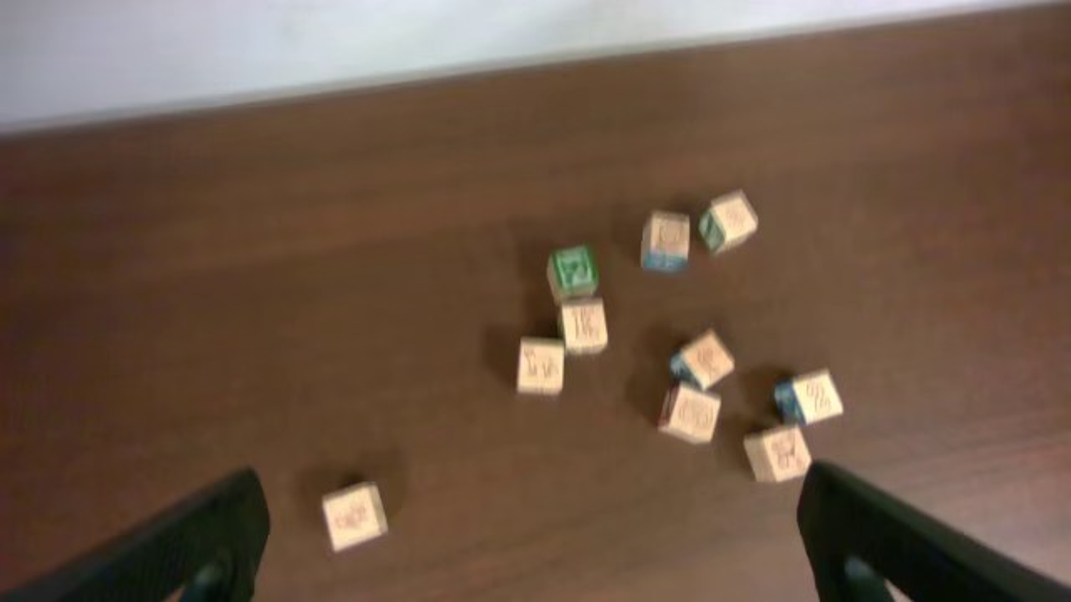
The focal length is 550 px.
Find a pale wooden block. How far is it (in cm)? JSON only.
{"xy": [355, 515], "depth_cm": 33.5}
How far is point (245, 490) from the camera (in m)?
0.089
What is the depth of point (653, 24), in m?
0.484
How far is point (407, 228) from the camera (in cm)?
43.2
